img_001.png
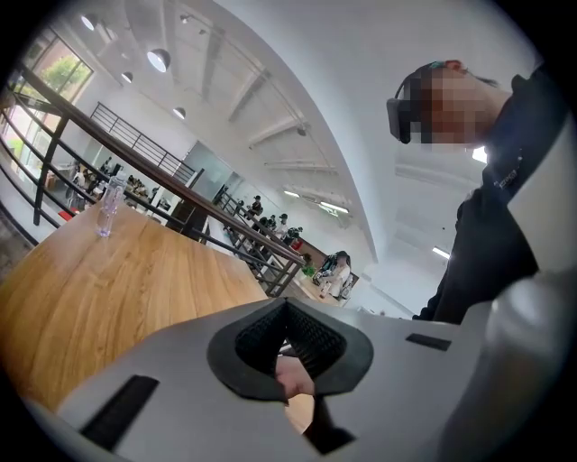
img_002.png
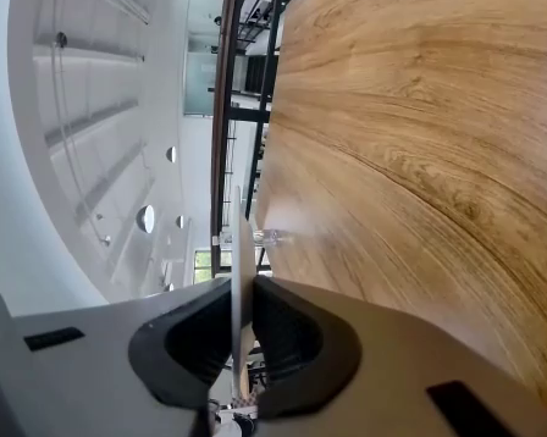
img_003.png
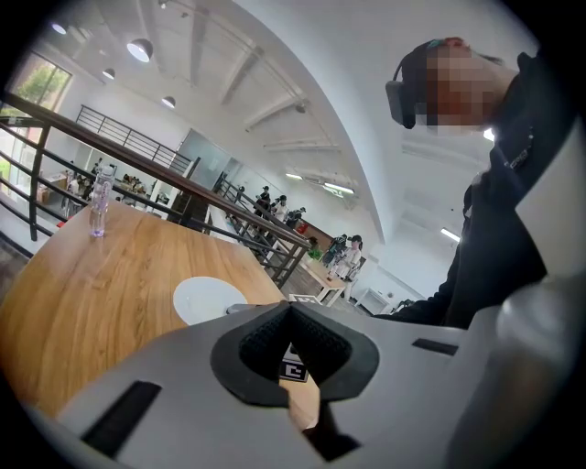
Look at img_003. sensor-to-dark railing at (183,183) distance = 0.66 m
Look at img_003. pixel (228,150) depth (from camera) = 4.93 m
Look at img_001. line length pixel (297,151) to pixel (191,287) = 4.49 m
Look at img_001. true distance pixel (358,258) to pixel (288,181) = 4.38 m
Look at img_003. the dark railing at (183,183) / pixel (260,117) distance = 4.45 m
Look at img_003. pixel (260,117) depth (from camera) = 3.53 m
